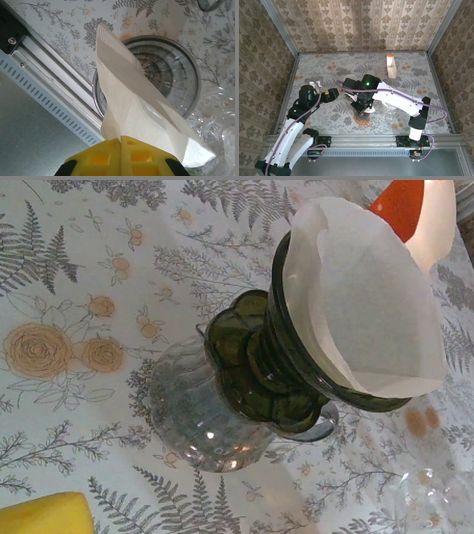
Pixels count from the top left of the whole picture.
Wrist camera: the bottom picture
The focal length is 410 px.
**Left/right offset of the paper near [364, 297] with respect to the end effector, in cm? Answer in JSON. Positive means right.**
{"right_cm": 4.5}

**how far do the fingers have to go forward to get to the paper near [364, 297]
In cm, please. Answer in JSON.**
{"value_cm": 16.3}

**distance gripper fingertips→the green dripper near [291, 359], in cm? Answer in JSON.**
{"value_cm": 10.4}

